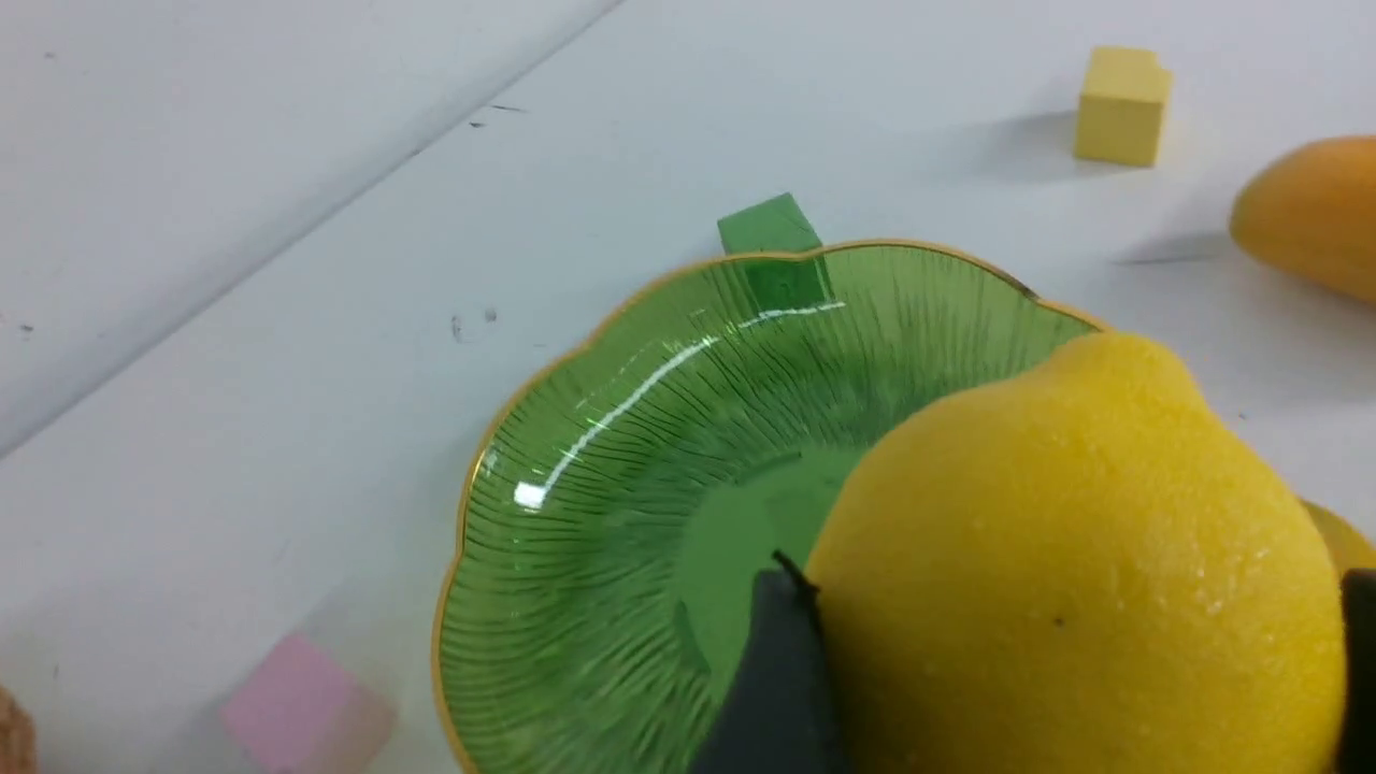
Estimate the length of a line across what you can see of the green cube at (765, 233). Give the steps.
Physical size ≈ 3.6 cm
Endpoints: (723, 250), (806, 218)
Apparent size = sqrt((806 - 723)^2 + (250 - 218)^2) = 89 px
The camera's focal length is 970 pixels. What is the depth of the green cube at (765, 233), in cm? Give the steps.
Distance = focal length * physical size / apparent size = 970 * 3.6 / 89 = 39.2 cm
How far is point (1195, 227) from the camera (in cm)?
40.6
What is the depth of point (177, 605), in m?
0.380
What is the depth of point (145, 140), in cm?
46.2
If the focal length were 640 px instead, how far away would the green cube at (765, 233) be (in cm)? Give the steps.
Distance = focal length * physical size / apparent size = 640 * 3.6 / 89 = 25.9 cm
